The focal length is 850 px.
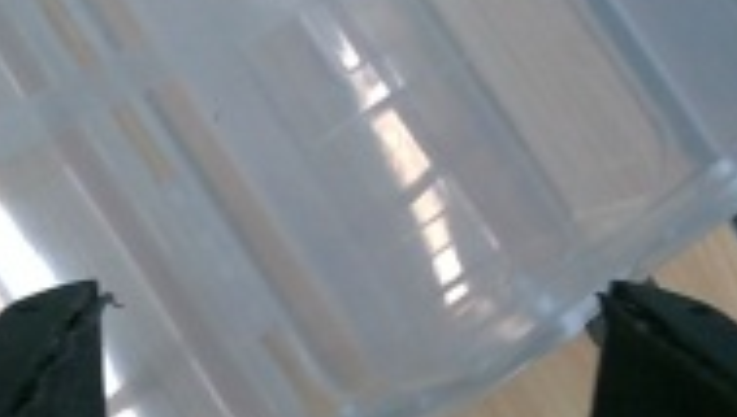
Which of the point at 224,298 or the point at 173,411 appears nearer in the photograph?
the point at 173,411

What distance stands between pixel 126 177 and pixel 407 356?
0.447ft

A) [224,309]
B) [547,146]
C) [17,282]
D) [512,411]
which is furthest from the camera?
[547,146]

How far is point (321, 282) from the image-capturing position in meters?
0.349

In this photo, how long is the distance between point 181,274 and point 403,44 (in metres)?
0.154

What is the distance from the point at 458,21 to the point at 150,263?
0.193m

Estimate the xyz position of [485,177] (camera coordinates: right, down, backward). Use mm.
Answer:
(52, -13, -396)

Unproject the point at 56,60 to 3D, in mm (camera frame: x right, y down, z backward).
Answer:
(-126, -60, -337)

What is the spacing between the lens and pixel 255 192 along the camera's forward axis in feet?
1.153

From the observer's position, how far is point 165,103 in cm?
34.9

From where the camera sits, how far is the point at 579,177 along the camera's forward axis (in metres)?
0.416

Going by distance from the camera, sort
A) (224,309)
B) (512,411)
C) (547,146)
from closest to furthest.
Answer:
(224,309), (512,411), (547,146)

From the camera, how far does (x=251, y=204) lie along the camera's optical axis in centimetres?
34.9

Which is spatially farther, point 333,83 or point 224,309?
point 333,83

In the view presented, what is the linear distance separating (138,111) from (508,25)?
7.47 inches

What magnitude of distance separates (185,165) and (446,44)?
14.3 centimetres

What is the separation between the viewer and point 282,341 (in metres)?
0.336

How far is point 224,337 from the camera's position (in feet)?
1.071

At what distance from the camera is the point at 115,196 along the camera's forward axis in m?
0.328

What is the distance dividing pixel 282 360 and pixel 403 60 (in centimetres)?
15.3

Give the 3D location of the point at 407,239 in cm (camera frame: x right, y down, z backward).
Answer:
(1.6, 1.4, -37.1)

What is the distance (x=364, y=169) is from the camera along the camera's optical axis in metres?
0.374

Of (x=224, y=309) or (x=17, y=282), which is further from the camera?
(x=224, y=309)
